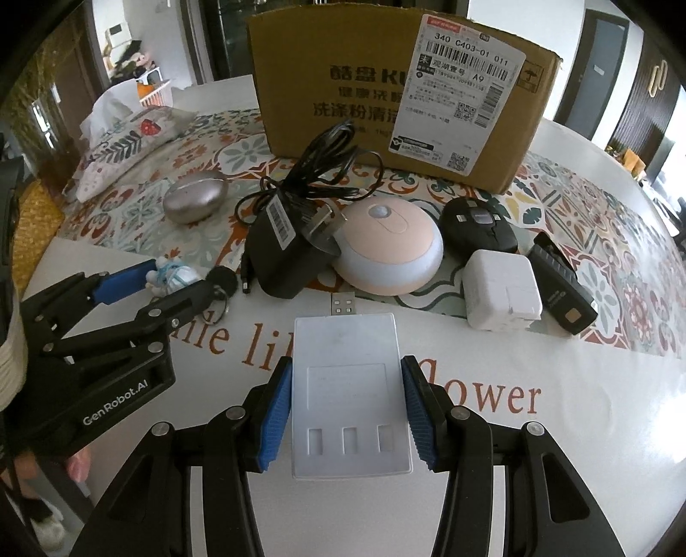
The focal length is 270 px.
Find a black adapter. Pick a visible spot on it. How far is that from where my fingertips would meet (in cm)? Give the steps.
Where the fingertips would meet: at (348, 367), depth ≈ 12.9 cm
Black adapter: at (291, 244), depth ≈ 12.7 cm
Forward = object depth - fingertip depth = 12.7 - 12.9 = -0.2 cm
Right of the fingertips ≈ -2.8 cm
Down from the fingertips ≈ -6.1 cm
Total distance = √(forward² + right² + down²) = √((-0.2)² + (-2.8)² + (-6.1)²) = 6.7 cm
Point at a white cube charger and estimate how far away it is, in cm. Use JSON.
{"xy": [498, 283], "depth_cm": 13.1}
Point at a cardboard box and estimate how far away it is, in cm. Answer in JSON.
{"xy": [356, 70], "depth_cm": 14.0}
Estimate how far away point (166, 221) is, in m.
0.199
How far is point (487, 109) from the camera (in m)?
0.138
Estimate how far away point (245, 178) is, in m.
0.222
